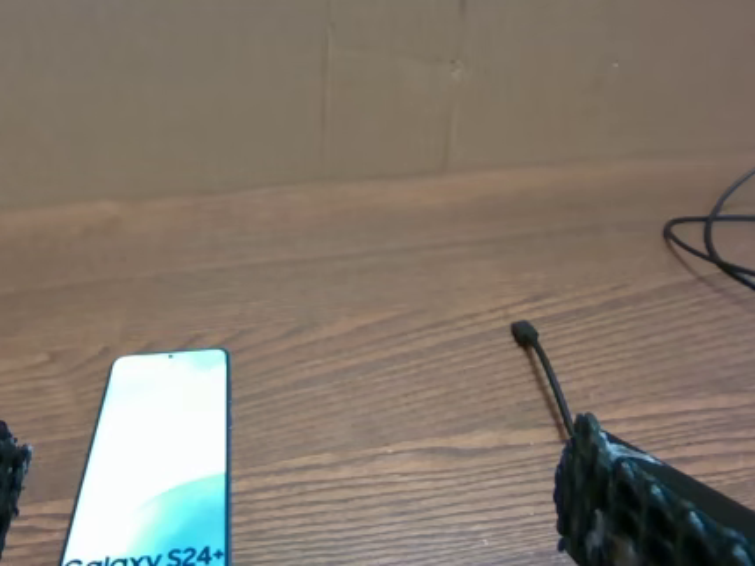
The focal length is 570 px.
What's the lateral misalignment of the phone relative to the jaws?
7.0 centimeters left

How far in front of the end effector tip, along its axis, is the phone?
12.5 centimeters

